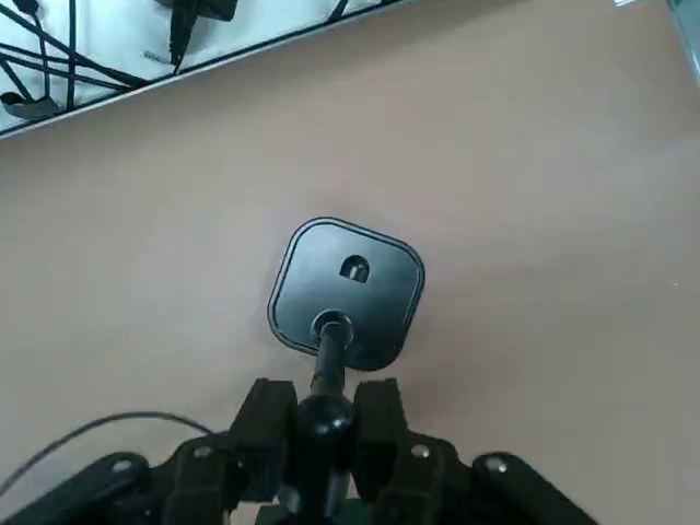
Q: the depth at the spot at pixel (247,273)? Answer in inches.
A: approximately 15.3 in
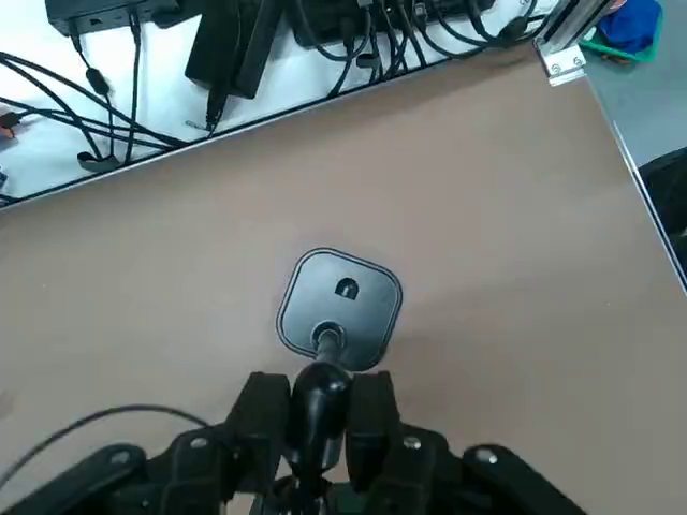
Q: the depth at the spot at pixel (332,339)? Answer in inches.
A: approximately 17.5 in
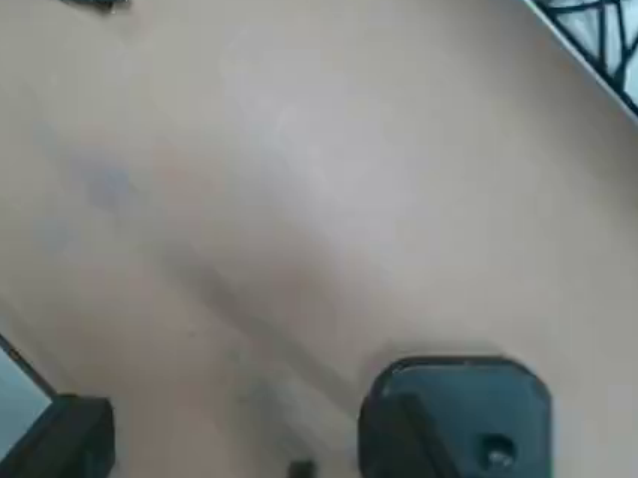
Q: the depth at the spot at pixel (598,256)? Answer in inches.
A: approximately 16.5 in
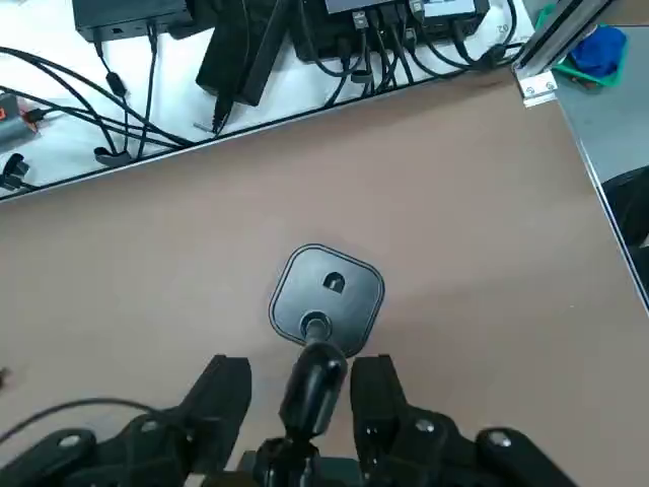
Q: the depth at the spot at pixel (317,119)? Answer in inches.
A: approximately 20.9 in
